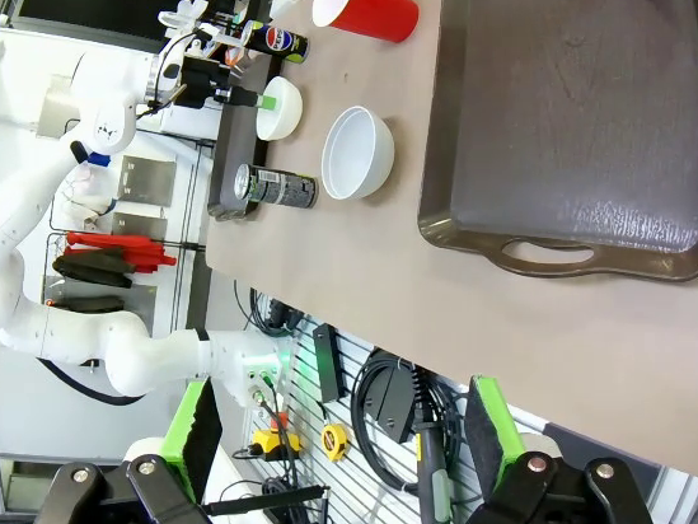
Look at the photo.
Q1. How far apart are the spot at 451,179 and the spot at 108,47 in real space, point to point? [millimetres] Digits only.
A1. 3730

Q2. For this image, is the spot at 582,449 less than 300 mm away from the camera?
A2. no

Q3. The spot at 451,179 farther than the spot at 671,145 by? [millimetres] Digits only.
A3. 186

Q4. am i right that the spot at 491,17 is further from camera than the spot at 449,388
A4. no

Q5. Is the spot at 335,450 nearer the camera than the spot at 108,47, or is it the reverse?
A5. spot at 335,450

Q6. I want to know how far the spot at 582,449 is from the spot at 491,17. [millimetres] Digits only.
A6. 446

